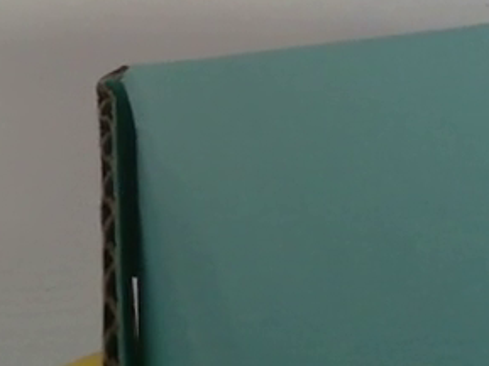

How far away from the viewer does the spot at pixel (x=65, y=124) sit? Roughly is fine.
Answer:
~23 cm
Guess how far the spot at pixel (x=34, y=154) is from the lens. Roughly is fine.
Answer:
~22 cm
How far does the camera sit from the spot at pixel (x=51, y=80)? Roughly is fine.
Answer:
~23 cm
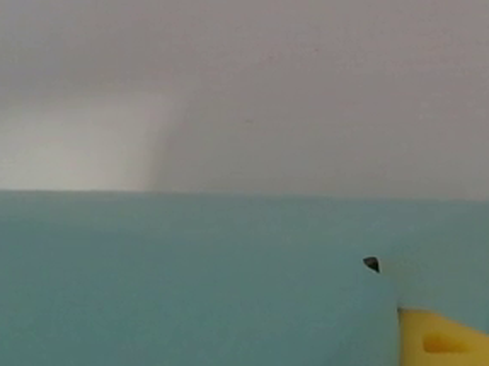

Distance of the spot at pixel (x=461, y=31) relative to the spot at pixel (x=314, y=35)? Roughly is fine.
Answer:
~5 cm
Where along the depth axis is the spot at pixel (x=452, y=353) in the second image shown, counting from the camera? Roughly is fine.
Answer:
~8 cm
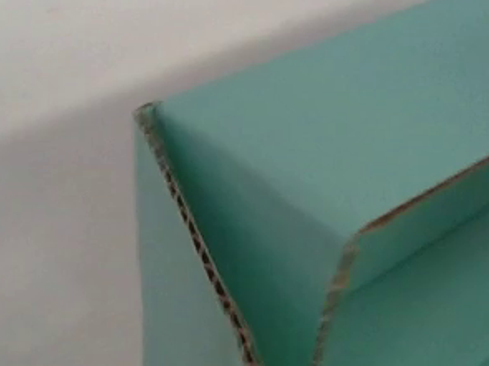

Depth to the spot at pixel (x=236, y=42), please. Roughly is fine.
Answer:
~25 cm
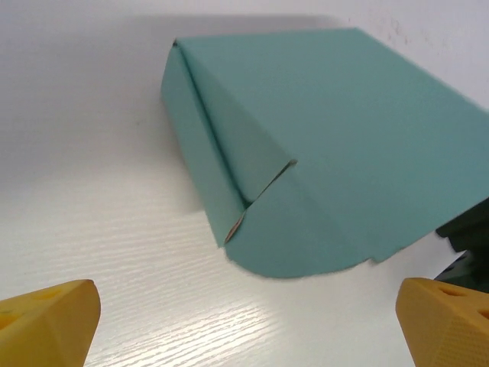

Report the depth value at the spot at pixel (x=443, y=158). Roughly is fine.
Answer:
~13 cm
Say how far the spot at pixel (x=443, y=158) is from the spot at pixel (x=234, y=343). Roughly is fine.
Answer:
~17 cm
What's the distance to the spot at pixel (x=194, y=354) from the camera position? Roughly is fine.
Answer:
~19 cm
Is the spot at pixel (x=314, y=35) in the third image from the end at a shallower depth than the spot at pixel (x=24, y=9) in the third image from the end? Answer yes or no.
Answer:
Yes
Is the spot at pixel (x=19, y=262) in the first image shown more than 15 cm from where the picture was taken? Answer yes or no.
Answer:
Yes
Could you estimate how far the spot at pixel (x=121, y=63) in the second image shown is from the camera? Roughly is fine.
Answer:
~28 cm
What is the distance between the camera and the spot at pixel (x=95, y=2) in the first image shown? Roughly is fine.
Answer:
~26 cm
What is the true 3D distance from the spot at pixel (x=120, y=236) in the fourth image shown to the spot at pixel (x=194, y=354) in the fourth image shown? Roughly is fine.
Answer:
~9 cm
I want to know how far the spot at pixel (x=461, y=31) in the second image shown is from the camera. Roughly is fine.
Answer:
~21 cm
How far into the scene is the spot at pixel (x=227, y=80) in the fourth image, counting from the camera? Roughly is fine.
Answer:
~13 cm
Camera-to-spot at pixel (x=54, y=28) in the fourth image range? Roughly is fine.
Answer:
~16 cm
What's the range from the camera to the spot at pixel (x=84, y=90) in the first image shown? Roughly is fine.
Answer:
~24 cm
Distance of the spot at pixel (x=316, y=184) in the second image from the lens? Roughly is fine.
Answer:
~23 cm
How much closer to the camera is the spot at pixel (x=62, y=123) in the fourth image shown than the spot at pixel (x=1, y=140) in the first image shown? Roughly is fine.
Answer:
5 cm
